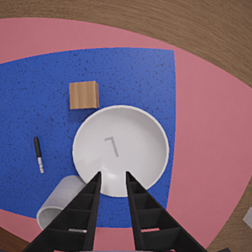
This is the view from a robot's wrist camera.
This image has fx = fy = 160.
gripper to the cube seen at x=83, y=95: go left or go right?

Left.

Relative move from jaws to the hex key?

0.1 cm right / 1.3 cm up / 8.2 cm forward.

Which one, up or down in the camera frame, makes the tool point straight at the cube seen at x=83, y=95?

Up.

